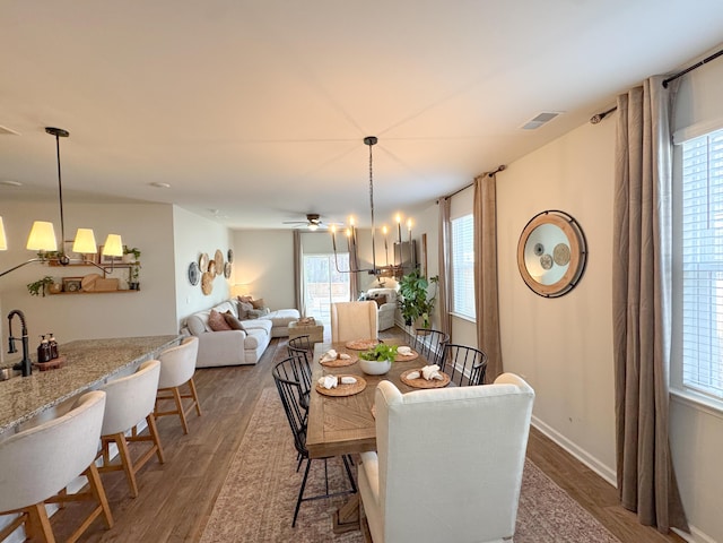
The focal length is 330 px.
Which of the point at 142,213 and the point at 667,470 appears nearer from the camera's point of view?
the point at 667,470

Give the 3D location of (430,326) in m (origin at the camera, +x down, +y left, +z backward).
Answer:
(1.00, -1.27, -5.96)

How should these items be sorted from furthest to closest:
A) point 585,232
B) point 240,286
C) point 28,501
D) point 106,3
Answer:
point 240,286
point 585,232
point 28,501
point 106,3

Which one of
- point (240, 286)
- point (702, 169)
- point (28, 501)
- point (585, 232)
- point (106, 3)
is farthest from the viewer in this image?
point (240, 286)

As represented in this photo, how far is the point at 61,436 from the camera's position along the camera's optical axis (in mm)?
1519

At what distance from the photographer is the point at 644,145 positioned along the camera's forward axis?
192 cm

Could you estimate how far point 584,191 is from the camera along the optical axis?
2.51m

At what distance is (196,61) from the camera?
1.61 m

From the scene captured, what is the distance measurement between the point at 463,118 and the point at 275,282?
24.5ft

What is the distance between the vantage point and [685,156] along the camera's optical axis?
1864 millimetres

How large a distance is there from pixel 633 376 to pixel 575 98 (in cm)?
178

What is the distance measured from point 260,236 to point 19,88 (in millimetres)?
7194

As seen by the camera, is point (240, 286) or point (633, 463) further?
point (240, 286)

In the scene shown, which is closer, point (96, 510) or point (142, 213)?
point (96, 510)

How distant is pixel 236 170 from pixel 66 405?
7.95 ft

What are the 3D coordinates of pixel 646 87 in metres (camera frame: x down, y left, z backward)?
(-1.07, -1.66, -1.89)

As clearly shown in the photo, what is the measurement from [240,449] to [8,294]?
476cm

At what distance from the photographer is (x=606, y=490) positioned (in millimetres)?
2254

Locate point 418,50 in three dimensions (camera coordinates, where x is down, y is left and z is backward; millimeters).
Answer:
(-1063, -275, -1564)

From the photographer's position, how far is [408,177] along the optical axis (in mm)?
3875

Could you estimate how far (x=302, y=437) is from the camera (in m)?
2.25

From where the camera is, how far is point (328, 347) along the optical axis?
134 inches

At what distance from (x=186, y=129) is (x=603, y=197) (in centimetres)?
308
